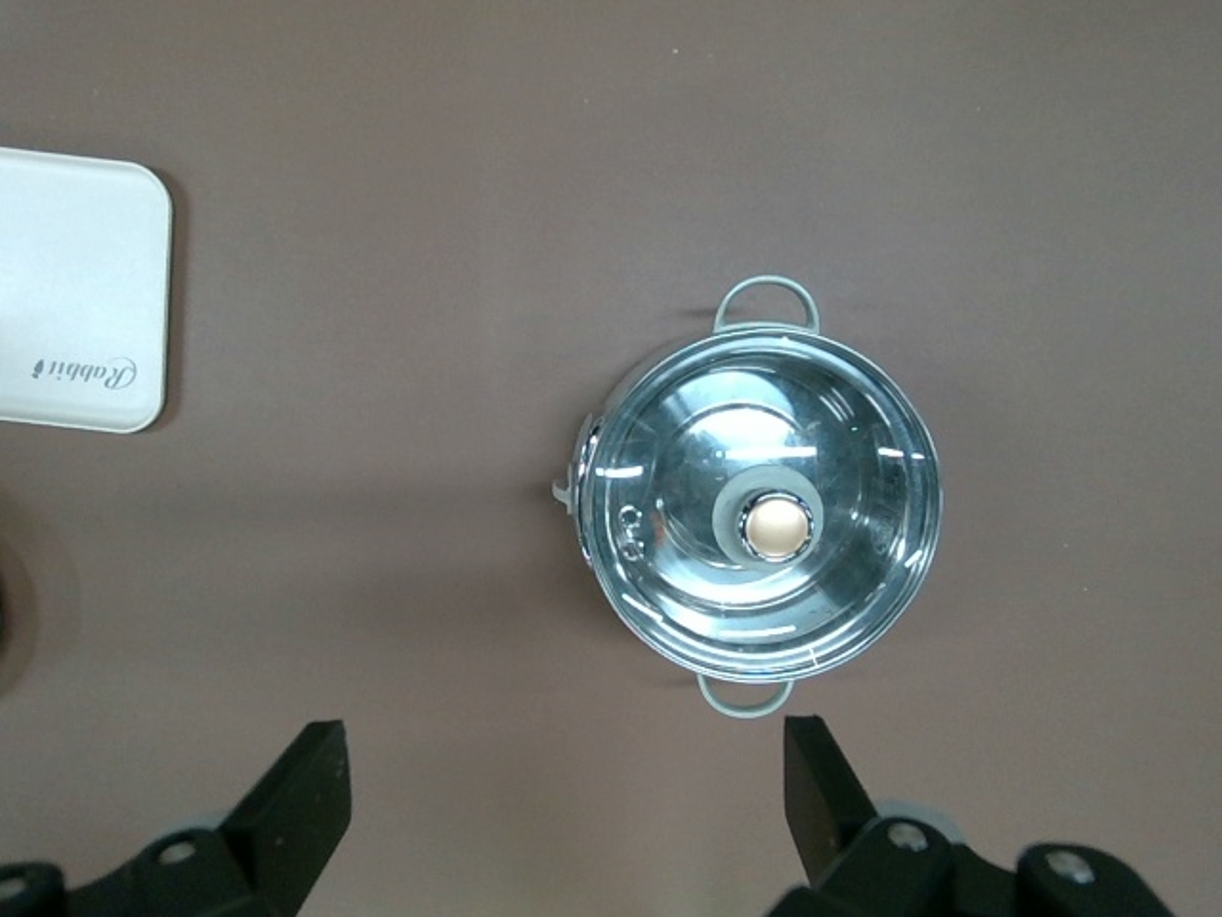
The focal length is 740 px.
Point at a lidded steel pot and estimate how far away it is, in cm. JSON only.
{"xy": [760, 509], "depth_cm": 44.1}
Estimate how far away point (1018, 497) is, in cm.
62.2
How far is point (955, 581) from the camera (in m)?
0.63
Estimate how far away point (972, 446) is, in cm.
61.7
